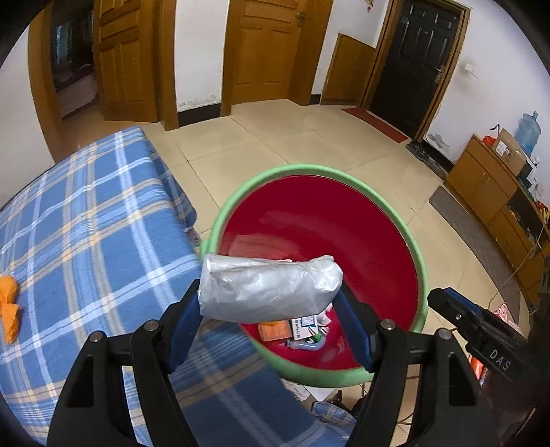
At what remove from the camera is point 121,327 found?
0.354 ft

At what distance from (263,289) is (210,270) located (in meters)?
0.027

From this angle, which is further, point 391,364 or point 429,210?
point 429,210

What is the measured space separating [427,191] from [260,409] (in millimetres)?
1762

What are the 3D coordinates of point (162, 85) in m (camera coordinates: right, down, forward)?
(-0.718, -0.925, 1.008)

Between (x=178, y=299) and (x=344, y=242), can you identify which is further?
(x=344, y=242)

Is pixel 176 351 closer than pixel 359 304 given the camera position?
Yes

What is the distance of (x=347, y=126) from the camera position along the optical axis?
1739 millimetres

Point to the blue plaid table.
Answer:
(86,224)

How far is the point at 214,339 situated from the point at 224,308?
0.139 ft

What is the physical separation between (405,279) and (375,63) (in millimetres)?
2779

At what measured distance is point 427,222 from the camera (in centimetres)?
107.8

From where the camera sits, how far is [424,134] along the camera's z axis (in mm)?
1768

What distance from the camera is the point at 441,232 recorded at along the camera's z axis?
3.436 ft

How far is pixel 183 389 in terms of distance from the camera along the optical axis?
94mm

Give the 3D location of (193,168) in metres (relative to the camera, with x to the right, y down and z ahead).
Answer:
(-0.435, -0.326, 1.072)

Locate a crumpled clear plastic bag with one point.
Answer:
(268,291)

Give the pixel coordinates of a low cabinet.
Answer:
[488,179]

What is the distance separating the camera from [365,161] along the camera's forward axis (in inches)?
53.95

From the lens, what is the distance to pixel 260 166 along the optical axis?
3.758ft
